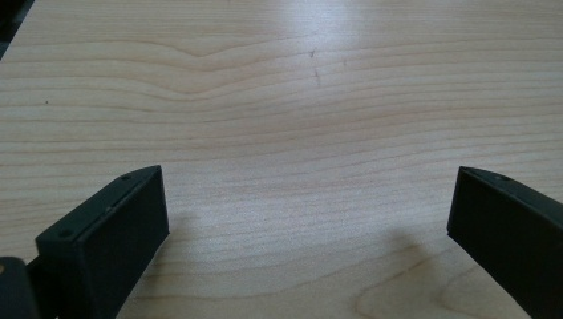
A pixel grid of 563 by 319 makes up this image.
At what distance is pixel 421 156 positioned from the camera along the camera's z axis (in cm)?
12.4

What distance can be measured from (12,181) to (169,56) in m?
0.083

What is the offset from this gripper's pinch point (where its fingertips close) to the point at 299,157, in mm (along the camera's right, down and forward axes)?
(-2, -8, 7)

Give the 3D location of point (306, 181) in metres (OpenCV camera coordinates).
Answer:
(0.010, 0.009, 0.115)

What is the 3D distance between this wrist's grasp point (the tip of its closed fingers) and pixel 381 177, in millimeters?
32

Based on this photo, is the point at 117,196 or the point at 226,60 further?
the point at 226,60

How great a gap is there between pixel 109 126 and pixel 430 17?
184 mm

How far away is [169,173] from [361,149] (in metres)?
0.080

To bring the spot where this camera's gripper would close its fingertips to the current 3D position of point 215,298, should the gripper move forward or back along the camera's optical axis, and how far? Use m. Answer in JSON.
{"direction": "back", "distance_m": 0.021}

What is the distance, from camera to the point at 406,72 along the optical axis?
14.7cm

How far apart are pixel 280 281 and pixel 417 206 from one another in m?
0.060

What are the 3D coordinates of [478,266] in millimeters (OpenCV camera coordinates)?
(70, 38, 102)

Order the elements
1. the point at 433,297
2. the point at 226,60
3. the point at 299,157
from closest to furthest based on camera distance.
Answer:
the point at 433,297 → the point at 299,157 → the point at 226,60

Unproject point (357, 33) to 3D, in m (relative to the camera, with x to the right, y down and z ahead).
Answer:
(0.042, -0.070, 0.160)

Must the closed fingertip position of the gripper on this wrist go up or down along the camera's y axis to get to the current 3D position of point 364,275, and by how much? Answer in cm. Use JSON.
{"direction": "down", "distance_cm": 3.2}

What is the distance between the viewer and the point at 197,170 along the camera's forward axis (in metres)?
0.115

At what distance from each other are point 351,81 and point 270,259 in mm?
93

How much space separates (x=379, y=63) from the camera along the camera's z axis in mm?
150

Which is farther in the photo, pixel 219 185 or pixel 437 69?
pixel 437 69

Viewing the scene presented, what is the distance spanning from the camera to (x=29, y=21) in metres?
0.152

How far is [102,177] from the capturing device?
111 millimetres

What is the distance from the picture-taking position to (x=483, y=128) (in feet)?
0.435

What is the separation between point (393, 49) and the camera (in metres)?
0.156

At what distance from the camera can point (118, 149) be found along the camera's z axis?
11.7 cm

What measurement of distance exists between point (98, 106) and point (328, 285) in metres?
0.121

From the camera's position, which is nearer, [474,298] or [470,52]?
[474,298]

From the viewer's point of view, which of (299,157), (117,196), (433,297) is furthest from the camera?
(299,157)
